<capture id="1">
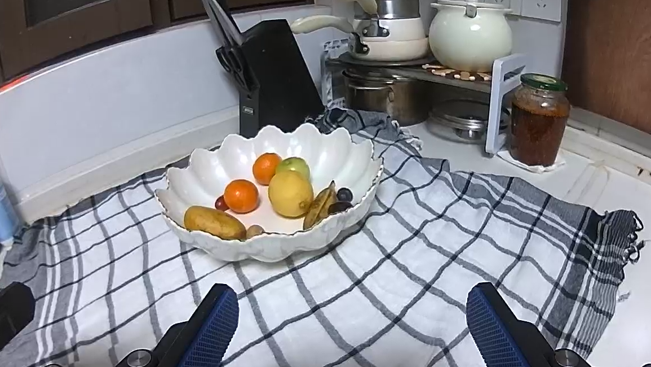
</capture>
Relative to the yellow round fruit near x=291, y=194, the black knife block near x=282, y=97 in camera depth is farther.
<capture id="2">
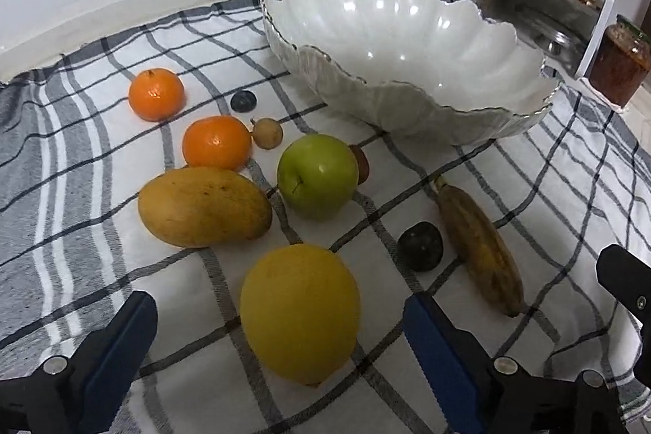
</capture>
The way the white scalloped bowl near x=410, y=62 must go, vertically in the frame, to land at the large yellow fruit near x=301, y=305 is down.
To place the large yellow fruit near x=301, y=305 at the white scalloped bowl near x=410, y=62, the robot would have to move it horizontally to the right in the image.
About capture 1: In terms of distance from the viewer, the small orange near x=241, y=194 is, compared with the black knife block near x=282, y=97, closer.
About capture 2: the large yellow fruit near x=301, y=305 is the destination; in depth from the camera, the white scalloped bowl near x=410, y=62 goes closer
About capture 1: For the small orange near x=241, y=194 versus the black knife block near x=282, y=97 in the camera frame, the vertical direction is down.
